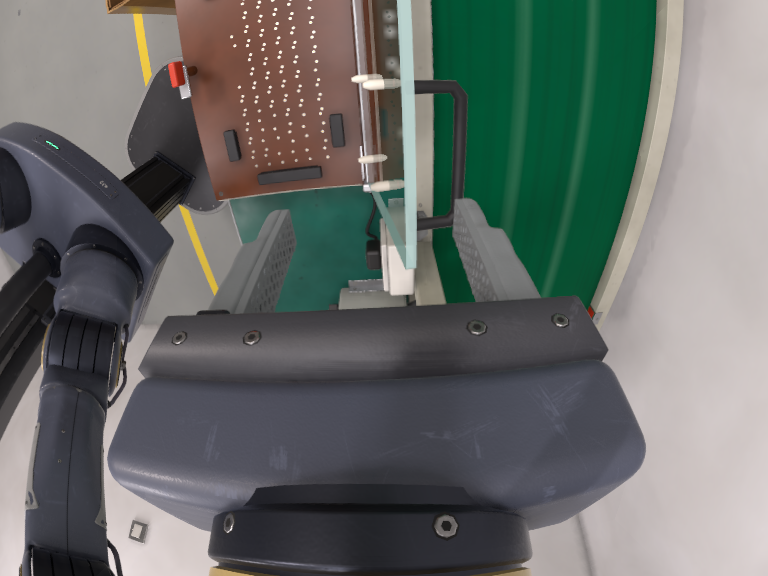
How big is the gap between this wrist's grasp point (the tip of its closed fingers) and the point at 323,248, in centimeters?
46.1

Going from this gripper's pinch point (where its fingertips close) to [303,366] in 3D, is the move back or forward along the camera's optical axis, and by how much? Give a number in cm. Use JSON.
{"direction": "back", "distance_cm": 9.4}

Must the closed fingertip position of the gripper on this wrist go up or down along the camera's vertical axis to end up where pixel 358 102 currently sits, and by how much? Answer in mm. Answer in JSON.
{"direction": "up", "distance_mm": 183}

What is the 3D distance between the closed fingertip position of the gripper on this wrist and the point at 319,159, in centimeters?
30.6

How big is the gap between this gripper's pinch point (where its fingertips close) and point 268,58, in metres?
0.329

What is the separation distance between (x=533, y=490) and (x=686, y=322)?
78.3 centimetres

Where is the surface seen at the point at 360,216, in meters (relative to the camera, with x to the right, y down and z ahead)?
(-0.040, -0.121, 0.570)

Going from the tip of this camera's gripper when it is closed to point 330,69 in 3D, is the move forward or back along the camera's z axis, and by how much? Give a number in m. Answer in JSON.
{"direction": "forward", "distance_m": 0.188}

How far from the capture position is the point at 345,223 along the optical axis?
57.8cm

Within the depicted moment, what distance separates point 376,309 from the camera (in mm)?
79

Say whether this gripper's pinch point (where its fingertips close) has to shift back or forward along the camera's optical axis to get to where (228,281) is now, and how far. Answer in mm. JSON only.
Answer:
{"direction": "back", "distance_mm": 49}

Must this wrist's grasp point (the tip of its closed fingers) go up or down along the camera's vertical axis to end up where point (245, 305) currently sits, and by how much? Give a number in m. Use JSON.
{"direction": "down", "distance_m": 0.038}

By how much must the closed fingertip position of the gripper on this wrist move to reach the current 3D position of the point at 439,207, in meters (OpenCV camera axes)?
(0.101, -0.106, 0.410)

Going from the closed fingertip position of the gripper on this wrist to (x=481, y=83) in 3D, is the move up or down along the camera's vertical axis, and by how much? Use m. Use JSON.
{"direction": "up", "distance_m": 0.274}

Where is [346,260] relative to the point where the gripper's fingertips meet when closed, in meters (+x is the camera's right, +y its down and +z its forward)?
(-0.064, -0.019, 0.466)

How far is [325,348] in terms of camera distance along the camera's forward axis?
70 millimetres

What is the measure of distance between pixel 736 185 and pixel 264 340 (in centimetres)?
73.6

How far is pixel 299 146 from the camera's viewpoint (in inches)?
16.13

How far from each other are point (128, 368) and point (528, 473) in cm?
209.6

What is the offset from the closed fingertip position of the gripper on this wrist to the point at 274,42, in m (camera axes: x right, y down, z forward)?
(-0.125, -0.261, 0.160)
